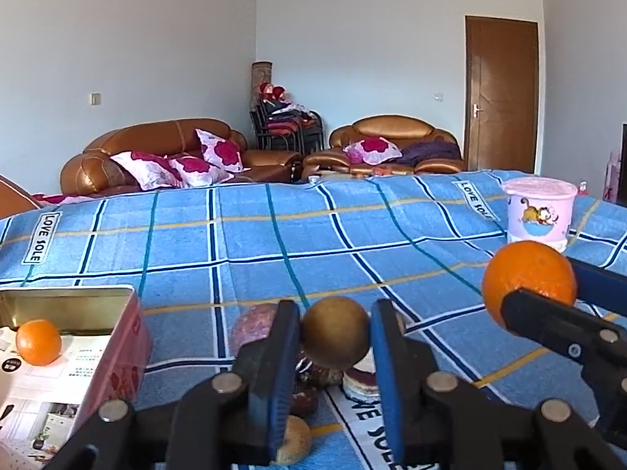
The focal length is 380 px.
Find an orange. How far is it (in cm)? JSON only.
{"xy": [521, 266], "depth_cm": 14.6}
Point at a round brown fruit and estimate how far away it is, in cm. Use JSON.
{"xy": [336, 323], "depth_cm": 11.8}
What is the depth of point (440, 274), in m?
0.37
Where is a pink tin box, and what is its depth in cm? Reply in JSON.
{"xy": [80, 310], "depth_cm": 24.3}
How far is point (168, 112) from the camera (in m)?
3.07
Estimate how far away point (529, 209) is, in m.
0.41
